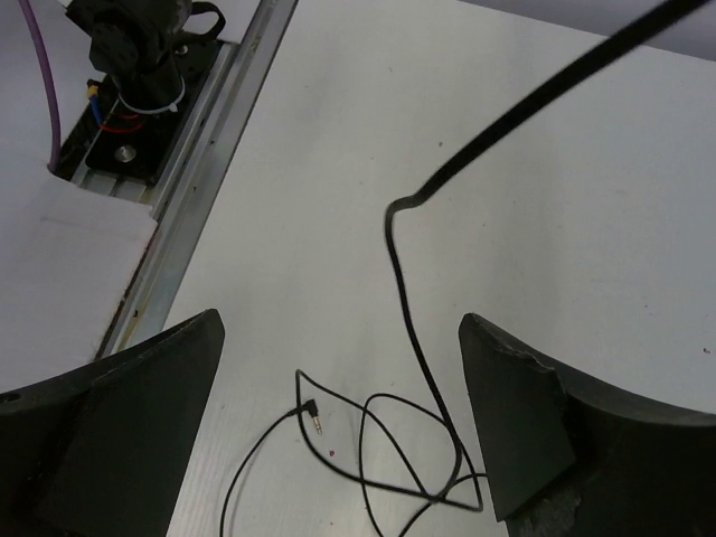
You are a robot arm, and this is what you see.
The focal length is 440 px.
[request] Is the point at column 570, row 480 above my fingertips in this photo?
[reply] No.
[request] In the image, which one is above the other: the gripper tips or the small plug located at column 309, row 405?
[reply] In the image, the gripper tips are above the small plug located at column 309, row 405.
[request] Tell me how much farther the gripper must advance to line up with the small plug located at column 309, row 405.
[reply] 5.9 centimetres from the fingertips.
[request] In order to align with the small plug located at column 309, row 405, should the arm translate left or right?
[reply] My answer: left.
